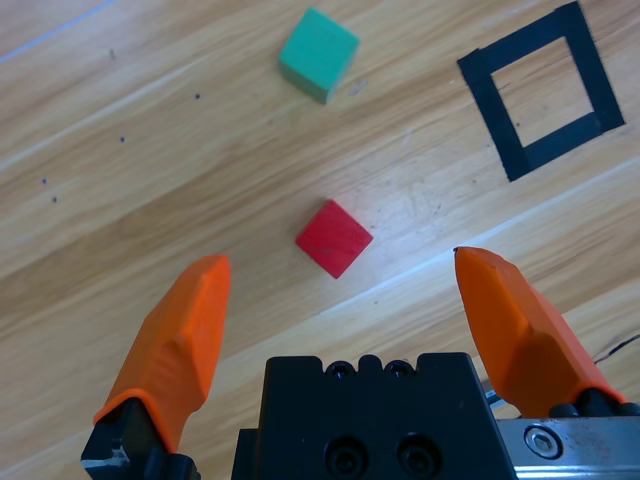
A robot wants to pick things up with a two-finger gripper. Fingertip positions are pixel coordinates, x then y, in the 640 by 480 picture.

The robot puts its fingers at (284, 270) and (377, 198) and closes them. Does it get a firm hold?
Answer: Yes

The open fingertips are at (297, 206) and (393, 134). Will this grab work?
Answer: No

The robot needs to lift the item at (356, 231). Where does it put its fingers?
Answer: [[301, 208], [362, 262]]

